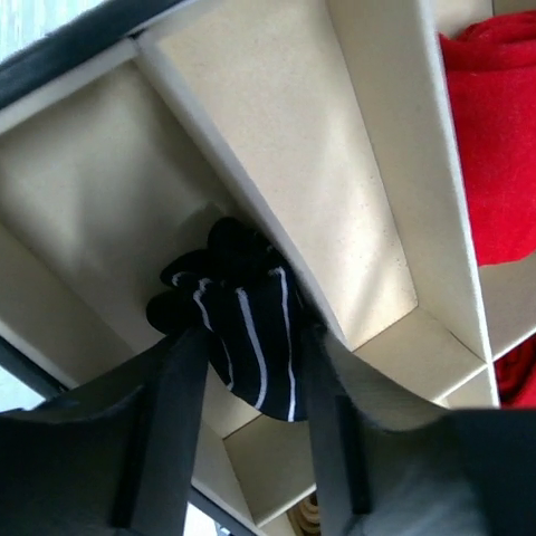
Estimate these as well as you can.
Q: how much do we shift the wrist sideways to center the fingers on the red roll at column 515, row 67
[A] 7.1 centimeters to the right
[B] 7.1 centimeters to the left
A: A
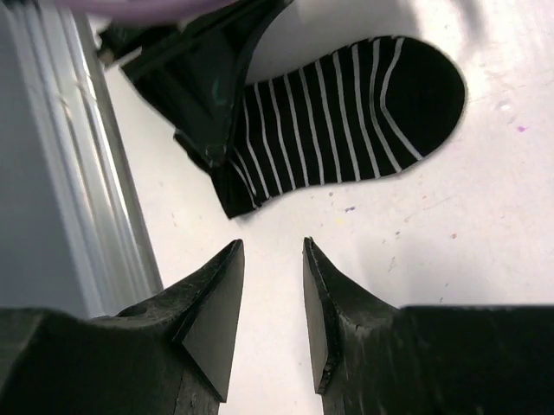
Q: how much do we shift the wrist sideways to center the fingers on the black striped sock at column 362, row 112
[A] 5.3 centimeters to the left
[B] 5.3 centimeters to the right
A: B
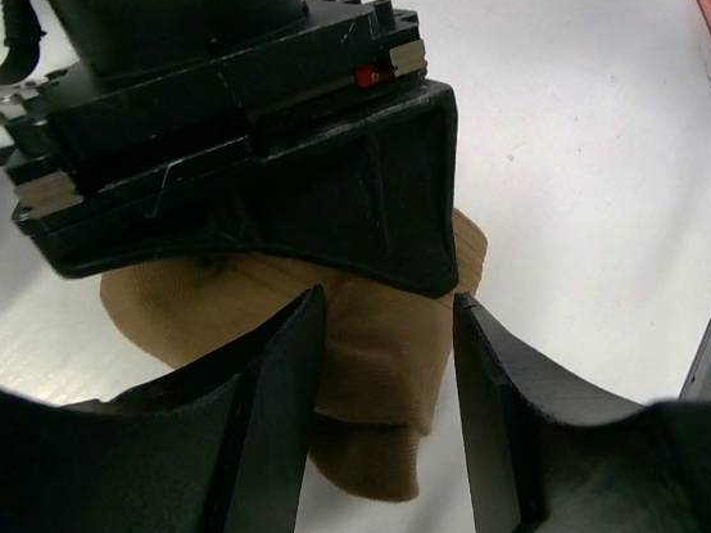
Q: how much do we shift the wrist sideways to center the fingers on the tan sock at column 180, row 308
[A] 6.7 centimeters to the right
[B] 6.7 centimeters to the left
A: B
